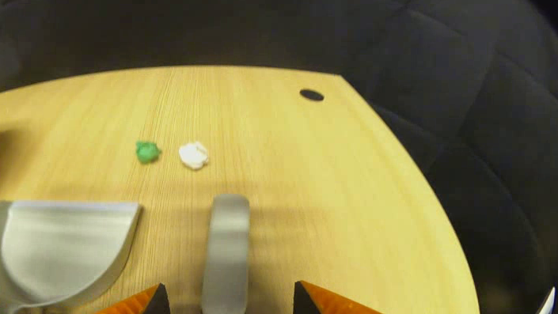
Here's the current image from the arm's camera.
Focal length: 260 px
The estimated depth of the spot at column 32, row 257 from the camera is 15.4cm.
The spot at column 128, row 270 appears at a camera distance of 18.7cm.
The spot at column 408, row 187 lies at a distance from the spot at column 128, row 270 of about 40.0cm.
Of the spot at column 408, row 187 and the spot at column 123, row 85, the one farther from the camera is the spot at column 123, row 85.
